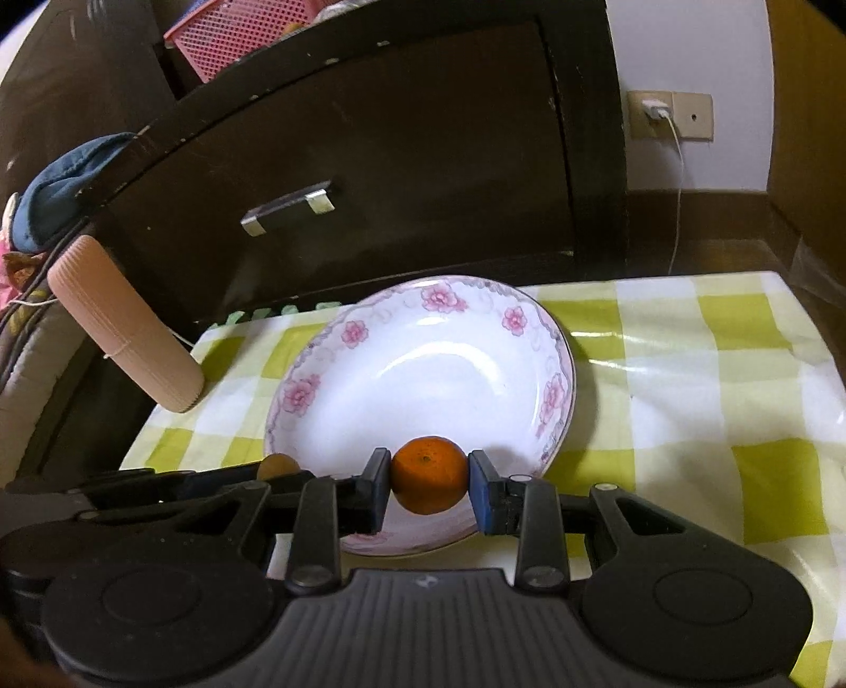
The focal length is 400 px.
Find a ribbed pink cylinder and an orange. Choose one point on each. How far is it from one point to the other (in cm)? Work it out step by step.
Ribbed pink cylinder: at (125, 328), depth ≈ 25.4 cm
Orange: at (430, 474), depth ≈ 13.2 cm
Gap across the image ≈ 25.7 cm
Depth gap = 25.4 - 13.2 = 12.2 cm
Straight-line distance = √(gap across the image² + depth gap²) = √(25.7² + 12.2²) = 28.4 cm
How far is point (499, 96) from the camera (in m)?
0.218
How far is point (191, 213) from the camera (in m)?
0.313
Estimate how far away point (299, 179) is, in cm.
28.3
